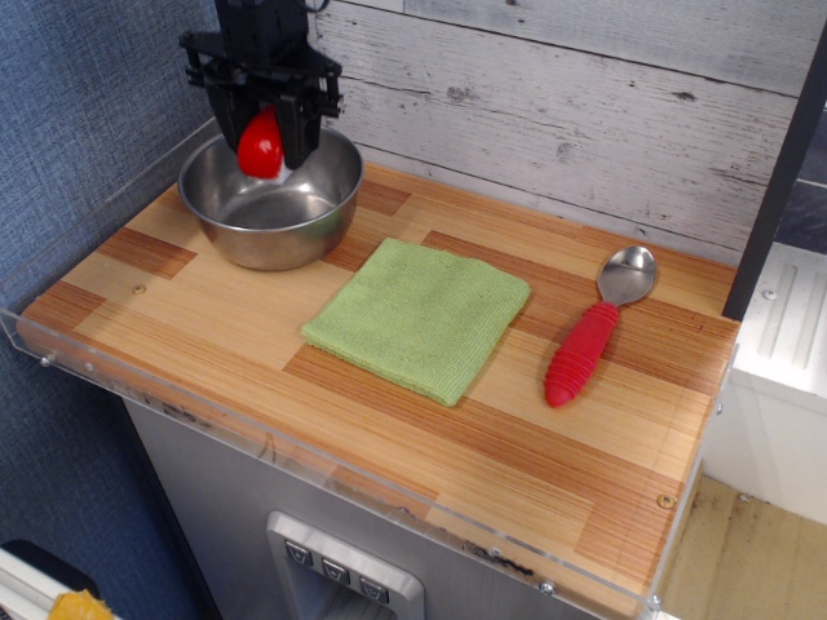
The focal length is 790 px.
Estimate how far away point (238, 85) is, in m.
0.452
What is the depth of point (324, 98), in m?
0.435
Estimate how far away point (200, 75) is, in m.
0.459
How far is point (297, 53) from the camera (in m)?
0.434
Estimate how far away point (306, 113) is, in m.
0.442
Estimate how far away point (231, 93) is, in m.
0.452
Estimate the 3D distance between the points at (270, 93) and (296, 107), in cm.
2.4
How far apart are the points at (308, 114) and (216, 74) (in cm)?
5.8
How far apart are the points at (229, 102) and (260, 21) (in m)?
0.063
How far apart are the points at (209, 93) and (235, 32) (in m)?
0.048
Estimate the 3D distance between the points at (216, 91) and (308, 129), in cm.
5.6
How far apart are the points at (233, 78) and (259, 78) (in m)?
0.015
